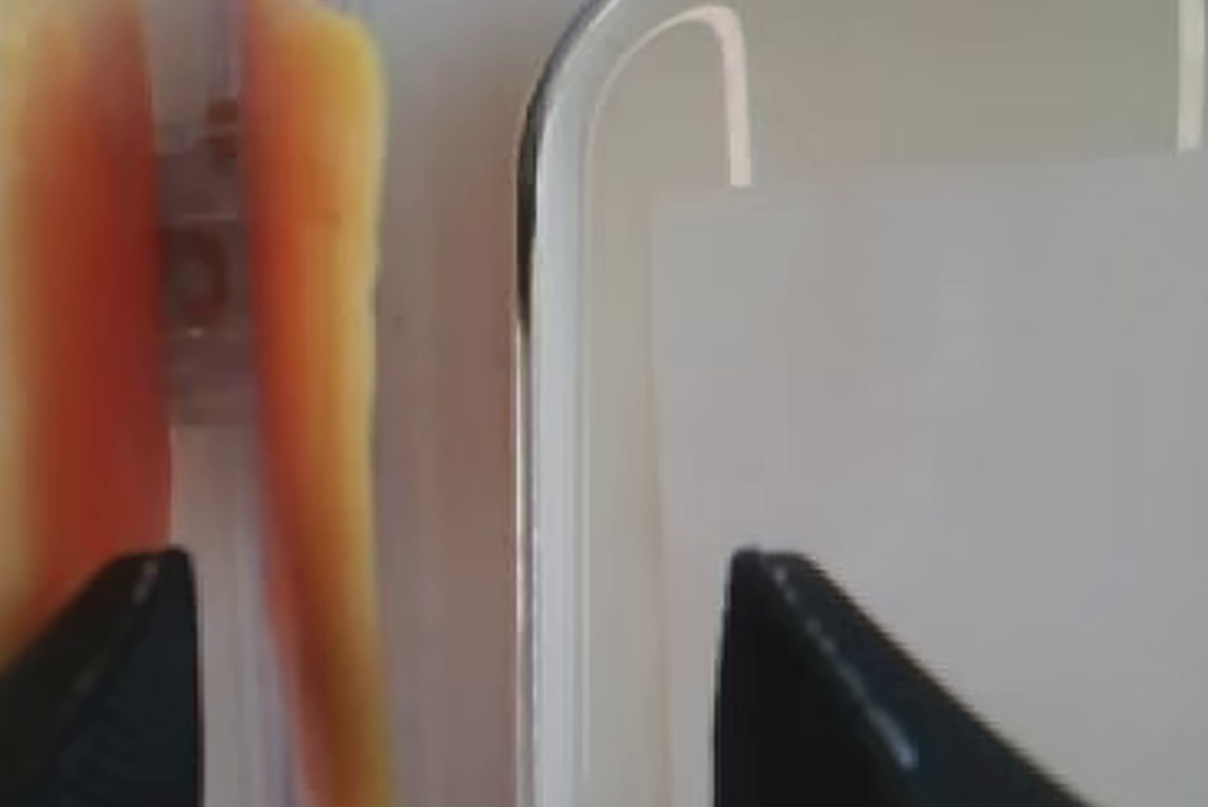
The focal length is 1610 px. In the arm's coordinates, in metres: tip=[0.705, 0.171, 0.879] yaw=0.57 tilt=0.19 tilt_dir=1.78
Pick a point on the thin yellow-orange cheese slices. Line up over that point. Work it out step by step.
Thin yellow-orange cheese slices: pixel (317, 512)
Spot straight below the gripper: (403, 322)
Error right in the picture ≈ -0.011 m
Error up in the picture ≈ 0.009 m, ignoring height (the point only appears below the landing spot because of the viewpoint)
Picture right, in the arm's axes = (cos(yaw), sin(yaw)) = (cos(0.57), sin(0.57)) = (0.842, 0.540)
Picture up, in the arm's axes = (-sin(yaw), cos(yaw)) = (-0.540, 0.842)
Move = error right × picture right + error up × picture up = -0.011 × (0.842, 0.540) + 0.009 × (-0.540, 0.842) = (-0.014, 0.002) m
New position = tip + move = (0.705, 0.171) + (-0.014, 0.002) = (0.691, 0.173) m
Distance to move = √((-0.014)² + 0.002²) = 0.014 m
Lined up to begin with (within 0.02 m)? 0.014 < 0.02, so yes
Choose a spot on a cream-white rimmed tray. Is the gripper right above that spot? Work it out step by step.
Cream-white rimmed tray: pixel (531, 512)
Spot straight below the gripper: (403, 322)
Error right in the picture ≈ 0.017 m
Error up in the picture ≈ -0.025 m
Picture right, in the arm's axes = (cos(yaw), sin(yaw)) = (cos(0.57), sin(0.57)) = (0.842, 0.540)
Picture up, in the arm's axes = (-sin(yaw), cos(yaw)) = (-0.540, 0.842)
Move = error right × picture right + error up × picture up = 0.017 × (0.842, 0.540) + (-0.025) × (-0.540, 0.842) = (0.028, -0.012) m
New position = tip + move = (0.705, 0.171) + (0.028, -0.012) = (0.733, 0.159) m
Distance to move = √(0.028² + (-0.012)²) = 0.030 m
Lined up (within 0.02 m)? 0.030 ≥ 0.02, so no
